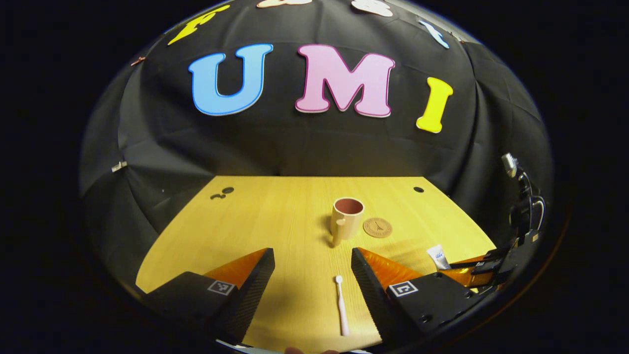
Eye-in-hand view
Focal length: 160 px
Looking at this photo, what's the depth of the point at (322, 226)? Approximately 16.2 inches
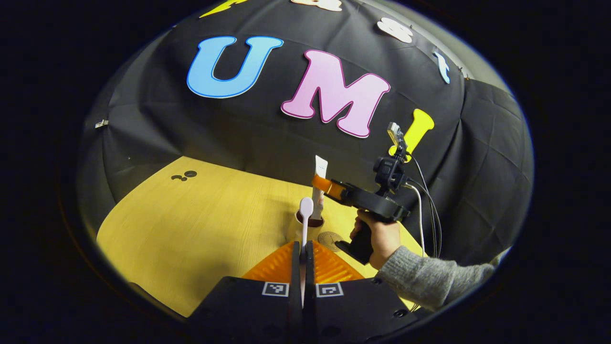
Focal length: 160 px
Looking at this photo, what's the depth of the point at (309, 172)? Approximately 25.3 inches
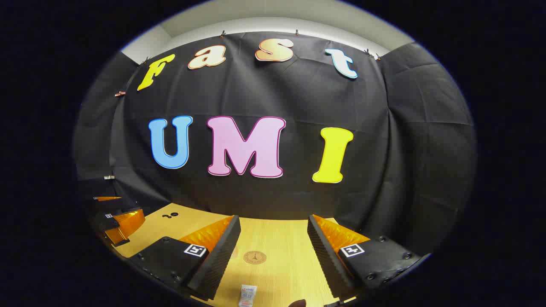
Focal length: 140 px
Looking at this photo, what's the depth of the point at (165, 202)? Approximately 26.5 inches
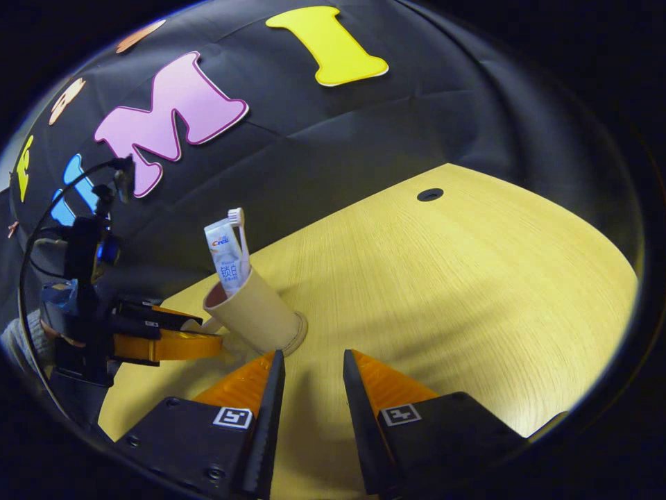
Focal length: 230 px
Looking at this photo, what's the depth of the point at (170, 301)? Approximately 24.1 inches
